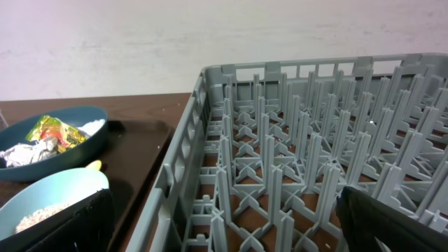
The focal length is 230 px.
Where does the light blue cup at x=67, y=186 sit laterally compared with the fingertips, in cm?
20.6 cm left
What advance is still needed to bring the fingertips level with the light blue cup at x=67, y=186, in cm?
16.4 cm
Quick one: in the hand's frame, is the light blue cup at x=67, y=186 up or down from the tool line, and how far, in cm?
12.7 cm down
